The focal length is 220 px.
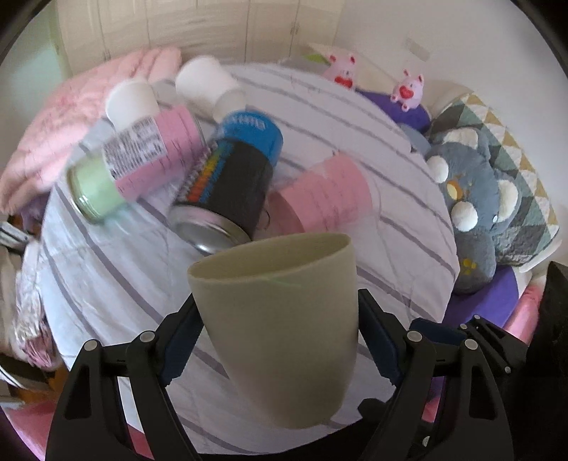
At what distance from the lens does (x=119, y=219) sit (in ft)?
0.564

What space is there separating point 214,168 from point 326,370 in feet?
0.425

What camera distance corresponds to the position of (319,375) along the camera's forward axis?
75 mm

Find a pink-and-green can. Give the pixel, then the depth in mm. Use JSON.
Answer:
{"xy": [138, 156], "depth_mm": 143}

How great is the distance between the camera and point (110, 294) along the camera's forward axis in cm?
14.0

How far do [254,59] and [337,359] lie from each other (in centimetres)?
207.7

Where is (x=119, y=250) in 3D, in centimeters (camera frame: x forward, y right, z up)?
(15.9, -14.4, -1.5)

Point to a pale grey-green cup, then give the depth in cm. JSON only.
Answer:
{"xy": [284, 319], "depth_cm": 6.7}

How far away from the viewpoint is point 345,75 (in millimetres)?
486

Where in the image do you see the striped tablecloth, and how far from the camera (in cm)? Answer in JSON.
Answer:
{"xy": [355, 117], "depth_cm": 28.2}

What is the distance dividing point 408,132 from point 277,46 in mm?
1537

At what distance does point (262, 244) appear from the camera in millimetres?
114

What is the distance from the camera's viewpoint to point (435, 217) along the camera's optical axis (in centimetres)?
22.0

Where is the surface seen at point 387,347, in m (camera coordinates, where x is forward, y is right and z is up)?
(0.068, 0.042, -0.044)

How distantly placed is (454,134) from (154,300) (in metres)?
0.897

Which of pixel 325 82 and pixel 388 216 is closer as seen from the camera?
pixel 388 216

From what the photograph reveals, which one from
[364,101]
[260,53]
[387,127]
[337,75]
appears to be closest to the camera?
[387,127]

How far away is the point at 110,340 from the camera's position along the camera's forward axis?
0.403 ft

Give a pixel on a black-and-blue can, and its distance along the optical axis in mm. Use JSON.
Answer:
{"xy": [234, 184], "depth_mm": 134}

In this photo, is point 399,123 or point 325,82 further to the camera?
point 399,123

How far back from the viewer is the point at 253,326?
0.068m
